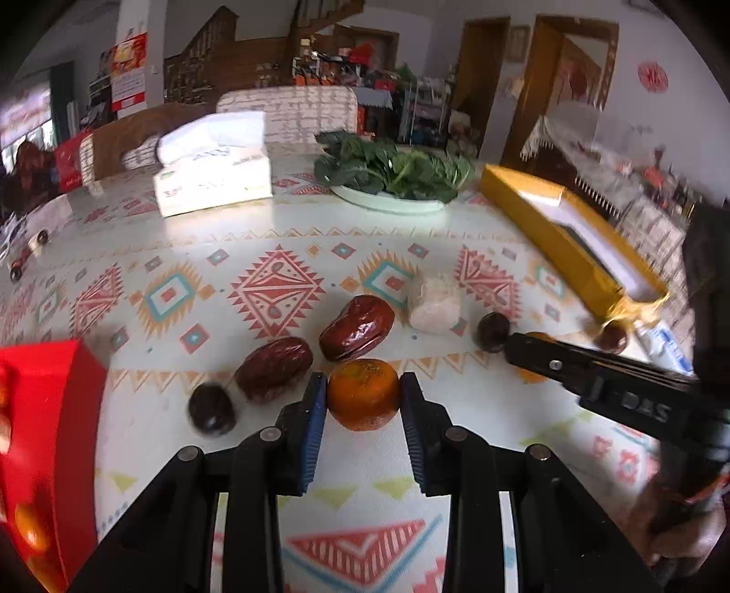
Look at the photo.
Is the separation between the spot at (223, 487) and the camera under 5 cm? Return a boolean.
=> False
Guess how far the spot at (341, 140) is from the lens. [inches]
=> About 12.8 in
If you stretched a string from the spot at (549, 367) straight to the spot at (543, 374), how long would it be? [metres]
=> About 0.008 m
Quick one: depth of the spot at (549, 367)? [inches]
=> About 4.7 in
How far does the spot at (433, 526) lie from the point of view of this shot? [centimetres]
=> About 10.4 cm
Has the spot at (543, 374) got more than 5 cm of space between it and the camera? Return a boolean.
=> True
